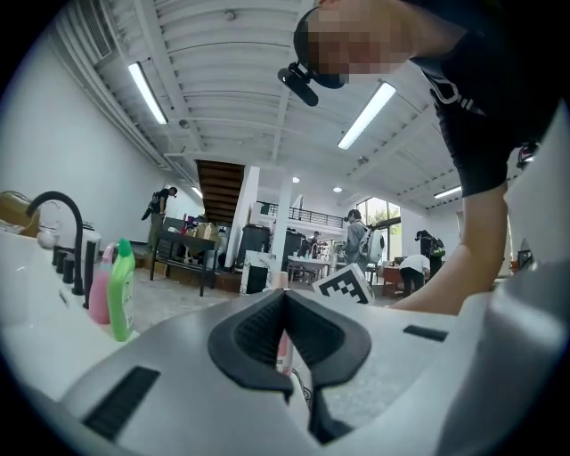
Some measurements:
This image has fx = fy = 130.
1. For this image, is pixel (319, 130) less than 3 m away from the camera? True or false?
true
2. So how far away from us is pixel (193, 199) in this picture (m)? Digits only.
5.06
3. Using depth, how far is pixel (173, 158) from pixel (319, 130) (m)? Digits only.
3.43
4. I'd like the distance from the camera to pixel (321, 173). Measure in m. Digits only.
2.94
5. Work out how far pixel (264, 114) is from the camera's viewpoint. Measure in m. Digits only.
1.78
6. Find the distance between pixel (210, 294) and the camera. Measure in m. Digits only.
1.88
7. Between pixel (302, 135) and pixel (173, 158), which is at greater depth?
pixel (173, 158)
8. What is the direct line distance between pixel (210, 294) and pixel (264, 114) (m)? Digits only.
3.04
